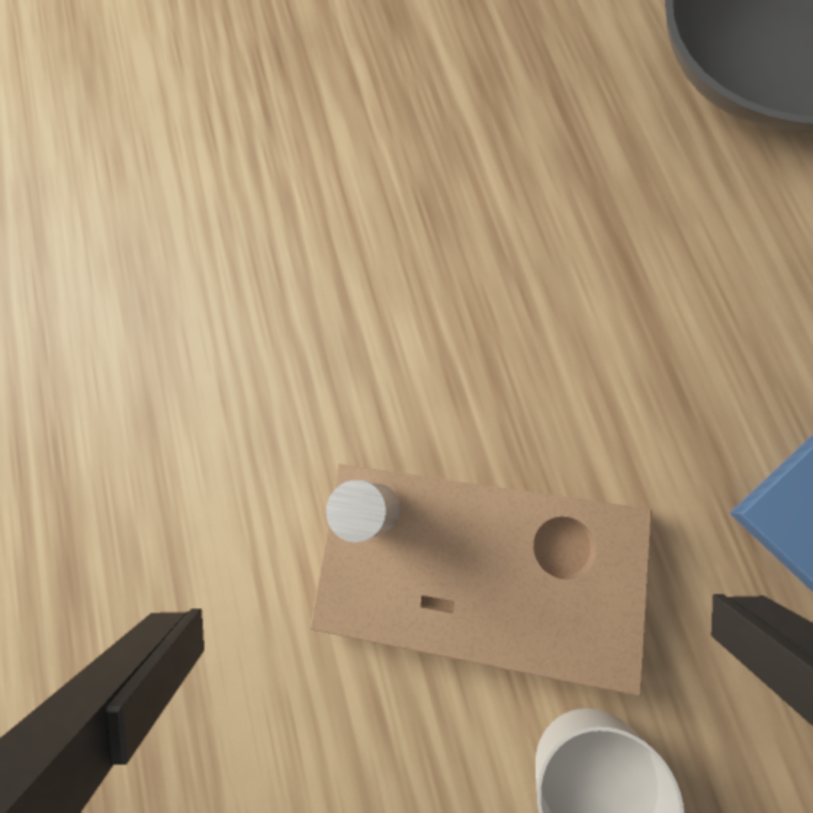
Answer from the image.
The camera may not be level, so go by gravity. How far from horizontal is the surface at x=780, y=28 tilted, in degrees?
0

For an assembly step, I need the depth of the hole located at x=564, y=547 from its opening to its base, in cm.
0.8

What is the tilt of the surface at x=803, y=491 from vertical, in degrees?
90

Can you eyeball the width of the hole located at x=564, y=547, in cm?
2.2

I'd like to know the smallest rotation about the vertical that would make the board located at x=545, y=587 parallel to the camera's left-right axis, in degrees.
8

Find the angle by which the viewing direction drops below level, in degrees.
77

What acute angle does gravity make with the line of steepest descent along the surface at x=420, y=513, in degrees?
90

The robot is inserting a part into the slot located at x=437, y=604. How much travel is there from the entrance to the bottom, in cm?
0.5

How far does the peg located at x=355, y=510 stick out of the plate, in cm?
3.3

